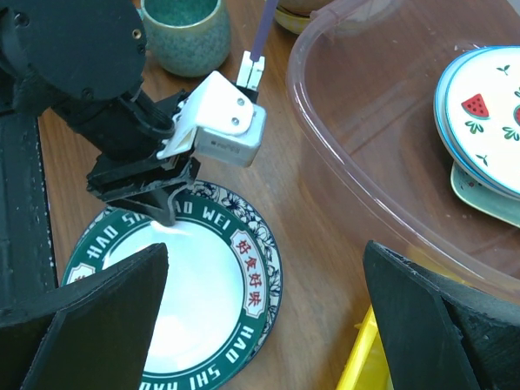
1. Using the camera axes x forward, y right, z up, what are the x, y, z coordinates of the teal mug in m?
(0.389, -0.104, 0.188)
